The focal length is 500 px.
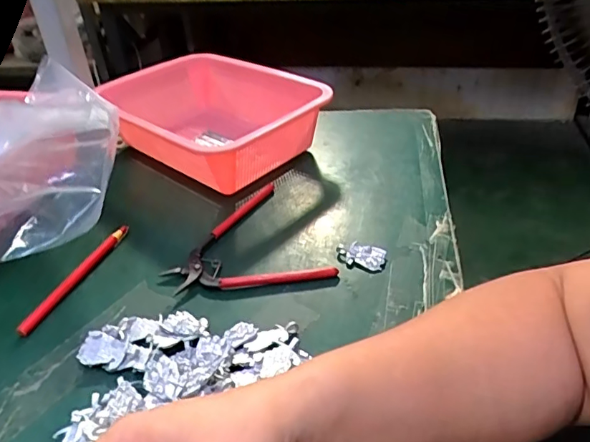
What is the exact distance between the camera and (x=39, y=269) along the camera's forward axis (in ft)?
1.53

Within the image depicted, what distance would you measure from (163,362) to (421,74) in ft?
6.65

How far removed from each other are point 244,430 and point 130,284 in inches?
10.57

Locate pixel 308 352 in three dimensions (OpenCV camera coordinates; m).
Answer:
(0.010, 0.095, 0.361)

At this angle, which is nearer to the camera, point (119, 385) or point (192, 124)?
point (119, 385)

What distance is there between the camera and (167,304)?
41.8 cm

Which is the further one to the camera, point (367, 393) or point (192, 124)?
point (192, 124)

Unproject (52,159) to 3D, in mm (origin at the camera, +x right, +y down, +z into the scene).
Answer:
(-212, -54, 438)

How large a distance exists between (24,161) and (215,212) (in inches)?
7.15

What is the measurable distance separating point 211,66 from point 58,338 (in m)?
0.41

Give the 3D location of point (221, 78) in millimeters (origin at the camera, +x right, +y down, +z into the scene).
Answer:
(-99, -192, 675)

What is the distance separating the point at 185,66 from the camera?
67.9 centimetres

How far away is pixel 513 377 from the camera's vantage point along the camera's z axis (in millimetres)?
274

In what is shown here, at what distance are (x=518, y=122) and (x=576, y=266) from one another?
96.55 inches

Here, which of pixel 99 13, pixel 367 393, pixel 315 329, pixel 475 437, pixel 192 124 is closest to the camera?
pixel 367 393

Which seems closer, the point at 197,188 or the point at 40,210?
the point at 40,210

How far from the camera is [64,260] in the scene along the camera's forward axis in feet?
1.55

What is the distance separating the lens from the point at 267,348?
0.36 meters

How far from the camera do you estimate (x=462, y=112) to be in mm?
2346

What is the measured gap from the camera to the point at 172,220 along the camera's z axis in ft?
1.69

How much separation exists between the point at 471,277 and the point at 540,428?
1.46 m

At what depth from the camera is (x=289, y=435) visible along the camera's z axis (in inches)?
8.55

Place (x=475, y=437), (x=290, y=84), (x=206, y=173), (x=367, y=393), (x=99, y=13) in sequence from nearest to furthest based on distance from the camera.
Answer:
(x=367, y=393), (x=475, y=437), (x=206, y=173), (x=290, y=84), (x=99, y=13)
